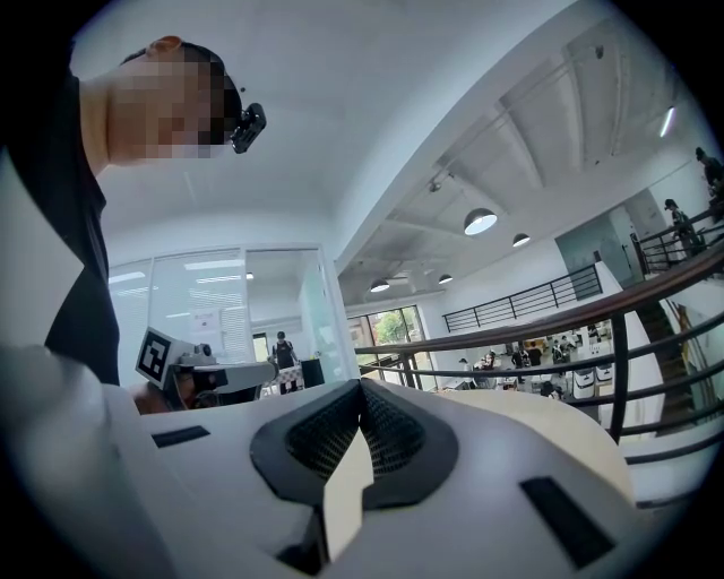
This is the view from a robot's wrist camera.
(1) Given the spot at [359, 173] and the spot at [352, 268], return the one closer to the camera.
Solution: The spot at [359, 173].
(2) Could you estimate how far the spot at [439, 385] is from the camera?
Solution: 633 cm.
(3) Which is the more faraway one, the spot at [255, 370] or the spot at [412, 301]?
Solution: The spot at [412, 301].
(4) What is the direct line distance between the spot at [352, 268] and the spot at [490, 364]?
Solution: 746 cm.
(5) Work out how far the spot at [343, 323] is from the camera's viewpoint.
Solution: 196 cm.
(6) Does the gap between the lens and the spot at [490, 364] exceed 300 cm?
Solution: Yes.
